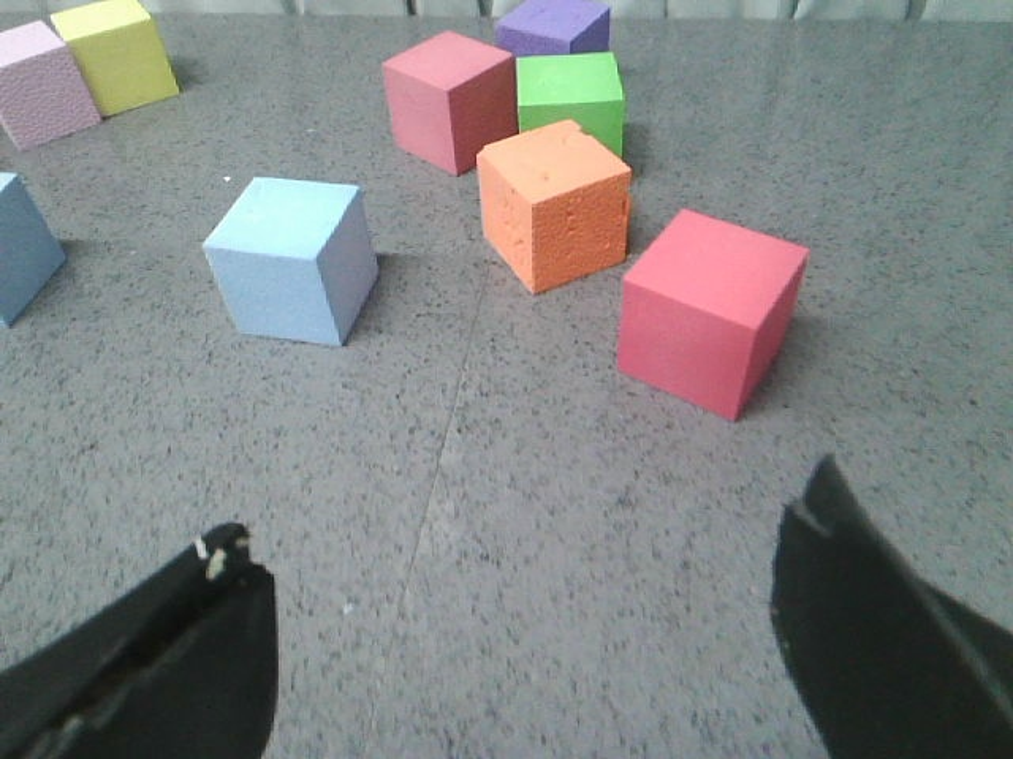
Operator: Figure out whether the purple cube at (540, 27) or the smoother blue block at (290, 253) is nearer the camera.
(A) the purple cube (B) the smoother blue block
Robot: (B) the smoother blue block
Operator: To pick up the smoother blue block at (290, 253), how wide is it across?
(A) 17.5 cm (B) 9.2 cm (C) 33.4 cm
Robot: (B) 9.2 cm
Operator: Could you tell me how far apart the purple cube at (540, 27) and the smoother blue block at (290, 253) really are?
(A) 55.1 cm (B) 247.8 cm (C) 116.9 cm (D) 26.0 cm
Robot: (D) 26.0 cm
